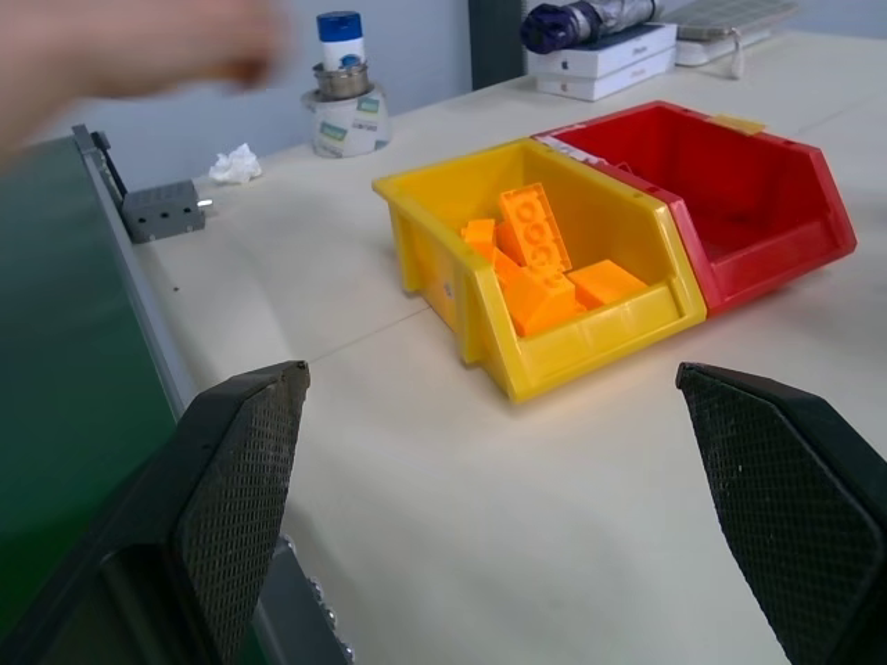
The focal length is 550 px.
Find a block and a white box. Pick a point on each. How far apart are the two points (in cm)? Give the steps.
Block: at (528, 236), depth ≈ 36.0 cm
White box: at (568, 86), depth ≈ 67.9 cm
Offset across the image ≈ 26.6 cm
Depth offset = 67.9 - 36.0 = 31.9 cm
Total distance = sqrt(offset across the image^2 + depth offset^2) = sqrt(26.6^2 + 31.9^2) = 41.5 cm
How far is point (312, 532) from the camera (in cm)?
22.9
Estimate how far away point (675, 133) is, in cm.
40.3
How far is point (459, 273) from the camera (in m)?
0.271
